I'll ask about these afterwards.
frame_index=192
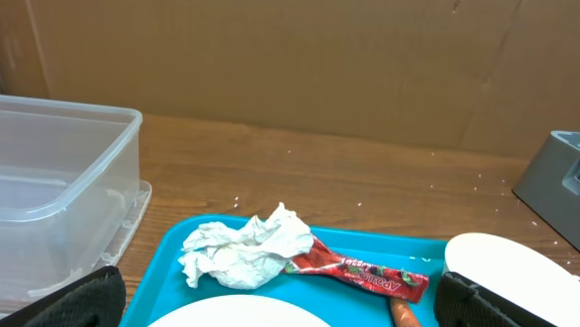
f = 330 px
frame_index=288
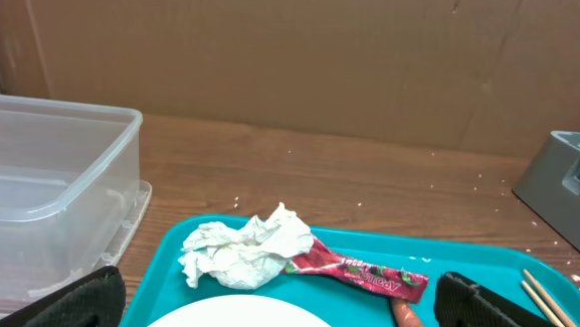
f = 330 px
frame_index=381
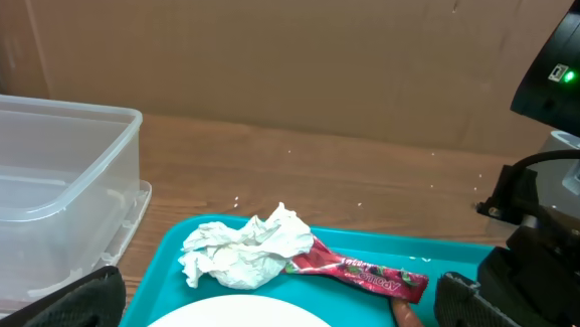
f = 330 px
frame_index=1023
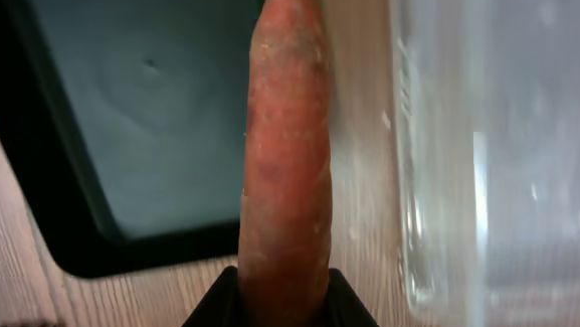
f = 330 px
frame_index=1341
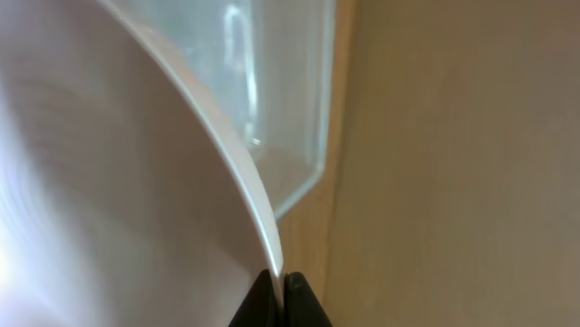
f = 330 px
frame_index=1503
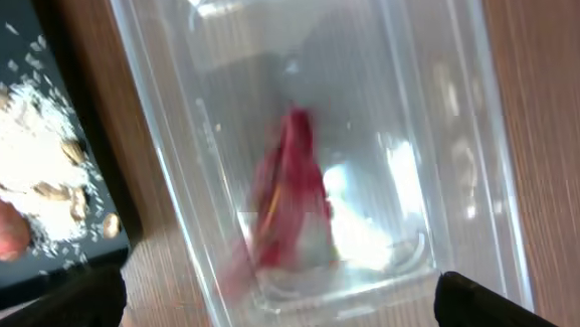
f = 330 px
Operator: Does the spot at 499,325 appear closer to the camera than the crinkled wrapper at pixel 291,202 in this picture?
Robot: yes
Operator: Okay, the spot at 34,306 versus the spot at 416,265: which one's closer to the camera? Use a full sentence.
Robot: The spot at 34,306 and the spot at 416,265 differ in depth, and the closer of them is the spot at 34,306.
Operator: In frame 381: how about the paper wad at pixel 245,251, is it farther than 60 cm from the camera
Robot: no
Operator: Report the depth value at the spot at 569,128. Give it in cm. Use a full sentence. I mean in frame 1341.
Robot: Measured from the camera, the spot at 569,128 is 43.5 cm away.
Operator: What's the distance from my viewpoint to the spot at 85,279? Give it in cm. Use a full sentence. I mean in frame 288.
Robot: Judging by eye, the spot at 85,279 is 7.9 cm from the camera.
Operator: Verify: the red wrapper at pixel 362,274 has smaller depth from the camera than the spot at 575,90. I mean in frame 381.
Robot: no
